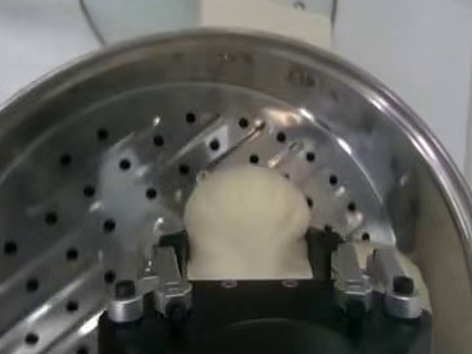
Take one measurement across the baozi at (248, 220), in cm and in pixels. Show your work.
Physical size ≈ 6.6 cm
Opposite edges: (185, 222), (309, 220)
Apparent size = √((309 - 185)² + (222 - 220)²) = 124 px
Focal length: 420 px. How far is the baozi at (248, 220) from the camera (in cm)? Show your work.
Depth = focal length × physical size / apparent size = 420 × 6.6 / 124 = 22.4 cm
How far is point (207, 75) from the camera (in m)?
0.252
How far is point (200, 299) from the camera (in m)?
0.155
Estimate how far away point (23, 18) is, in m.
0.392
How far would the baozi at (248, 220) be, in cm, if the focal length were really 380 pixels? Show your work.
Depth = focal length × physical size / apparent size = 380 × 6.6 / 124 = 20.2 cm
